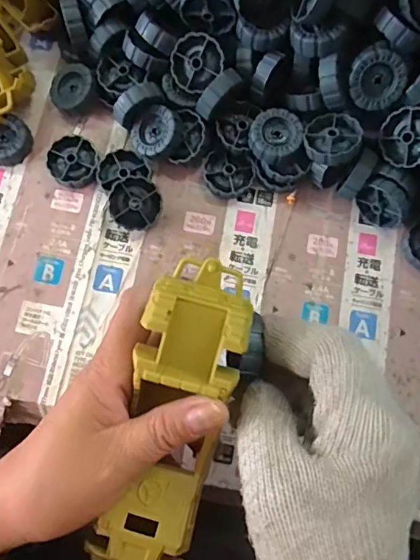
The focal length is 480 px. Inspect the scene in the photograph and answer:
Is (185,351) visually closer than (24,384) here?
Yes

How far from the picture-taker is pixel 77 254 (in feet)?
1.164

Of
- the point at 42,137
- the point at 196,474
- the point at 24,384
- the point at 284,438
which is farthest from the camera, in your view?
the point at 42,137

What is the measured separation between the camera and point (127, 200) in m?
0.346

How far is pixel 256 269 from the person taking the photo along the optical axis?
0.357 m

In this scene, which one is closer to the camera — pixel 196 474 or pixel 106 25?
pixel 196 474

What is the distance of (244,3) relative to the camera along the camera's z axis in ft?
1.030

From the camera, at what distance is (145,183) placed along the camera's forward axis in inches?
13.61

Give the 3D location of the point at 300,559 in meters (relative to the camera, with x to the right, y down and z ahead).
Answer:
(0.037, 0.114, 0.195)

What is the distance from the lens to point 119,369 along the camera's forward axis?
0.244 m

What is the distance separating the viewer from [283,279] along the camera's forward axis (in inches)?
14.04

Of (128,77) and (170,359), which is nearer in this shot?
(170,359)

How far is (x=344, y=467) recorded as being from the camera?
0.201 m

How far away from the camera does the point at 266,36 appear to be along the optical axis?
331mm

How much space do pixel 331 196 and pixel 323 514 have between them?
24.5 centimetres

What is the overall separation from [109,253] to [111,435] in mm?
159

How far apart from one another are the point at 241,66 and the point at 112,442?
270mm

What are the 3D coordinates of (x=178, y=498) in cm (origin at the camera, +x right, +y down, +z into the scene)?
(-1.7, 11.5, 25.2)

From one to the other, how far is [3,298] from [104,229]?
0.088m

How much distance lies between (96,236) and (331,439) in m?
0.228

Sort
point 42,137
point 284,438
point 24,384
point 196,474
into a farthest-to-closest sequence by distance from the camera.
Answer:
point 42,137 → point 24,384 → point 196,474 → point 284,438

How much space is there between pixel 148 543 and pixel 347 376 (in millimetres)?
135

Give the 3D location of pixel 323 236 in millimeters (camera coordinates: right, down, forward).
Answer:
(87, -34, 366)
